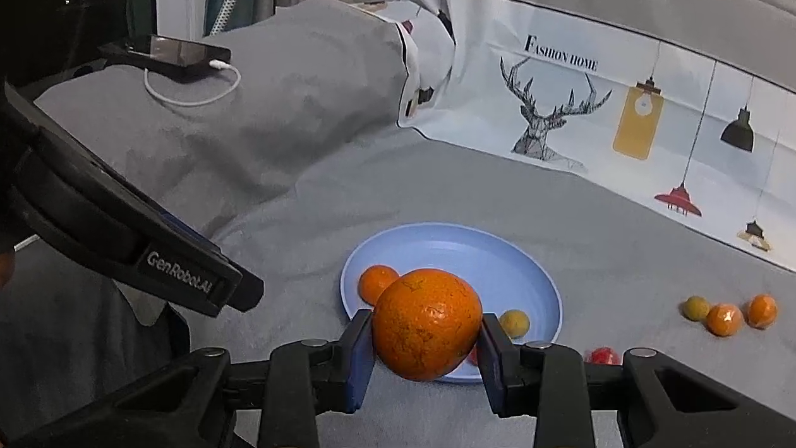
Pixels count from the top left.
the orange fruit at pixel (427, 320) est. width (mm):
33
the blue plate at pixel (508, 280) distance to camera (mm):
464
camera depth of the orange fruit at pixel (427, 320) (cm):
12.6
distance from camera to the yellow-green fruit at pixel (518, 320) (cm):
40.2
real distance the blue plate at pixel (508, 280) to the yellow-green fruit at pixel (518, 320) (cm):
6.8
